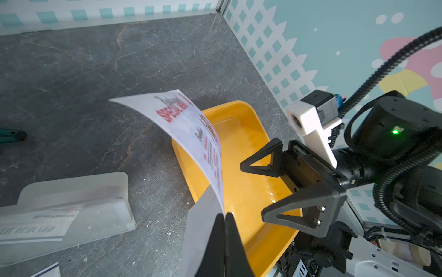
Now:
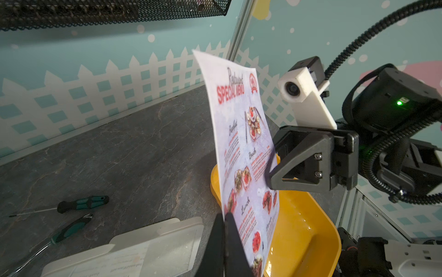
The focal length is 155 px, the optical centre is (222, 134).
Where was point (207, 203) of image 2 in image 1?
[167, 160]
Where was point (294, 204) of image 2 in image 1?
[265, 176]
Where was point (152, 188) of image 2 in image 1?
[96, 133]
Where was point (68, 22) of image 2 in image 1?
out of view
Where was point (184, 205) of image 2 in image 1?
[137, 159]
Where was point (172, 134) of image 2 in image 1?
[134, 70]
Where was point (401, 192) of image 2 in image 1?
moved
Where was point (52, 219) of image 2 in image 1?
out of view
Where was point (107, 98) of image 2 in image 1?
out of view
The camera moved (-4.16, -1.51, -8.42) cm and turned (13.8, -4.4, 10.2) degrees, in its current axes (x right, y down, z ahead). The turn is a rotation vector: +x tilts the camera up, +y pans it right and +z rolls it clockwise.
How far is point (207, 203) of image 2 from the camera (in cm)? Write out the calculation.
Same point in image 1: (167, 160)
Lens distortion: small, but non-square pixels can throw off triangulation
Estimated depth ≈ 43.6 cm
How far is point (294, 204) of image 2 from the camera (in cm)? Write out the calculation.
Same point in image 1: (265, 176)
Lens distortion: small
Corrected for the turn = (265, 176) rotated by (-13.8, 4.4, -10.2) degrees = (294, 211)
Parallax in y = 211 - 204 = 7 px, too small to triangulate
Estimated depth ≈ 49.9 cm
